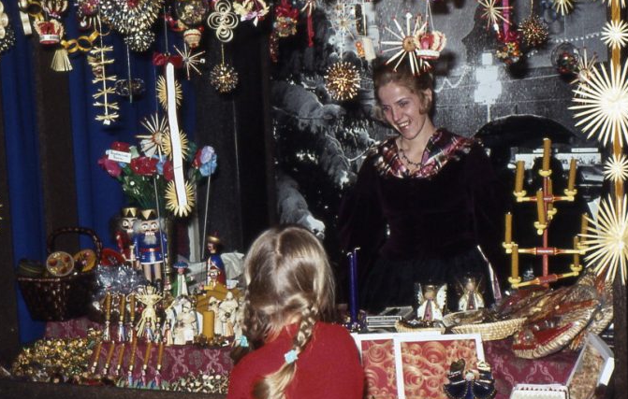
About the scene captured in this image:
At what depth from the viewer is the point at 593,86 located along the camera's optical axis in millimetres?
1944

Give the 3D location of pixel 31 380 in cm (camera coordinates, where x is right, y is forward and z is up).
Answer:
(-99, 275, -63)

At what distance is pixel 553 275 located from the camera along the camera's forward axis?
2671 millimetres

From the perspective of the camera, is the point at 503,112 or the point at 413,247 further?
the point at 503,112

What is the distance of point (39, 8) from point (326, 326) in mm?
2049

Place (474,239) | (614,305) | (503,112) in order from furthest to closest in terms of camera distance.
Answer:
1. (503,112)
2. (474,239)
3. (614,305)

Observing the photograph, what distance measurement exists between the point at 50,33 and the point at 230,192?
75.9 inches

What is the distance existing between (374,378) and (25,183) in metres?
1.79

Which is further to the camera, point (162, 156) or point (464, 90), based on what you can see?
point (464, 90)

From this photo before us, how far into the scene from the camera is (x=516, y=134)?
4279 millimetres

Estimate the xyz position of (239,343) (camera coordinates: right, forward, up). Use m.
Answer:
(-0.25, 2.60, -0.48)

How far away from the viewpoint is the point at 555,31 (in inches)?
163

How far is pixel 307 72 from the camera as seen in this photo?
469cm

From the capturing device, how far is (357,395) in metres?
1.84

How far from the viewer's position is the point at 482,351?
2.35 meters

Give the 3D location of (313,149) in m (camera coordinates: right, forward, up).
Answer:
(-0.01, 4.72, 0.30)

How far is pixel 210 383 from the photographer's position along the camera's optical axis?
8.55 feet

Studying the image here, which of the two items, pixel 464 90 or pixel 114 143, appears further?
pixel 464 90

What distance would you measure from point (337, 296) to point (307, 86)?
1861 millimetres

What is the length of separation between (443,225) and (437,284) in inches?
15.1

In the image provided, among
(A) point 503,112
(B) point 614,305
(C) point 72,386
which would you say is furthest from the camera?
(A) point 503,112

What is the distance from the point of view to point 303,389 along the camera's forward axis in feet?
5.83

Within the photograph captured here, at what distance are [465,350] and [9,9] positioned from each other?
226 centimetres
